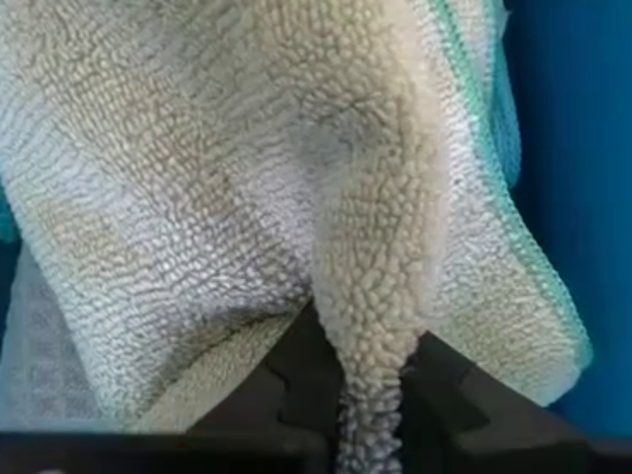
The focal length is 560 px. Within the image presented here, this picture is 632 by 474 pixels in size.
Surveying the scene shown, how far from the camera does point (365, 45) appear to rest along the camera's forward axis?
0.09m

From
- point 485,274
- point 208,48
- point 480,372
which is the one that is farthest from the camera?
point 485,274

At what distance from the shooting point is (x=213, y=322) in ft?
0.37

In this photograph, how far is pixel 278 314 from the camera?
10.9 centimetres

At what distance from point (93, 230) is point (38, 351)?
0.156 feet

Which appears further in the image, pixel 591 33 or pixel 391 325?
pixel 591 33

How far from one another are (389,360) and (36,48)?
8.5 centimetres

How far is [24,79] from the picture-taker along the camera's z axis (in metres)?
0.10

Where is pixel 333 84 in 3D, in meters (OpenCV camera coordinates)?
(0.003, -0.025, 0.093)

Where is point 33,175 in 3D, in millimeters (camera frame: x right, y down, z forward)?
(-57, -12, 109)

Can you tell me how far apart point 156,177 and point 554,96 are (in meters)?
0.12

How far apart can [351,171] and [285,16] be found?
0.03 metres

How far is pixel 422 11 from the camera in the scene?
4.32 inches

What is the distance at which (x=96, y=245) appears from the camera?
11.0 cm

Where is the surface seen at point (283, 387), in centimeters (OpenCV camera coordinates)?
(-0.4, 1.8, 6.8)

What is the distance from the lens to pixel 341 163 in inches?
3.78

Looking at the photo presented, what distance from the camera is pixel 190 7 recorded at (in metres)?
0.10

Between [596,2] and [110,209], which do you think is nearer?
[110,209]

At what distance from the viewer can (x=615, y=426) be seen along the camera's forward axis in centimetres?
14.8

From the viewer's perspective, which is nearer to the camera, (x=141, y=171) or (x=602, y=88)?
(x=141, y=171)

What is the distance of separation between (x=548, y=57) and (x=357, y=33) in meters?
0.09

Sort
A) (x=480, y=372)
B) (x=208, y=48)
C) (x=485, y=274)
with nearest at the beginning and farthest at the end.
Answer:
1. (x=480, y=372)
2. (x=208, y=48)
3. (x=485, y=274)

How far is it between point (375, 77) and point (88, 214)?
0.06 metres
